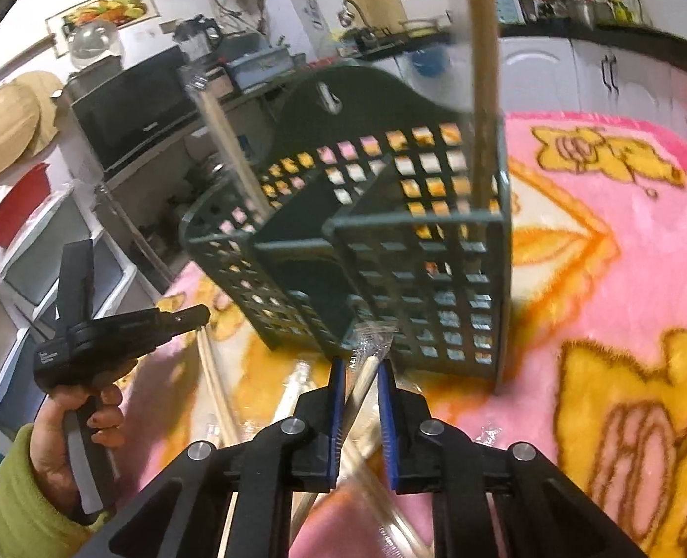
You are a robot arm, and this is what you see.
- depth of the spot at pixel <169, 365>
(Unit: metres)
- Approximately 0.273m.
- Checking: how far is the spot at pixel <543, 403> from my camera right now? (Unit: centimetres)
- Approximately 12.2cm.
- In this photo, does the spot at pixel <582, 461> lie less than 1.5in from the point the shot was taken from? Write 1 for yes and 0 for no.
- 0
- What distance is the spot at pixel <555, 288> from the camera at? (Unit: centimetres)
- Approximately 16.5cm.
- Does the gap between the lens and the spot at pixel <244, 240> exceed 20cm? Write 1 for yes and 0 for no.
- 0
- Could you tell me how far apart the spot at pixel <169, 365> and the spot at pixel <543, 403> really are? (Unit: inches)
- Approximately 12.9in.
